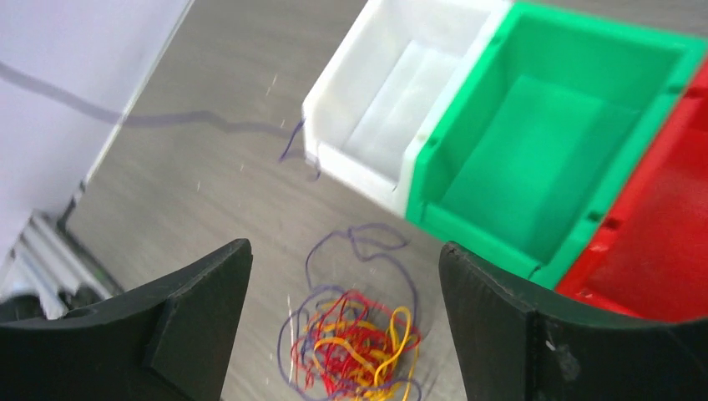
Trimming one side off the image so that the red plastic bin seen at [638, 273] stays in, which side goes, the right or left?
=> left
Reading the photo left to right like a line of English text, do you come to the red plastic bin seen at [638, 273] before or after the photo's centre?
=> after
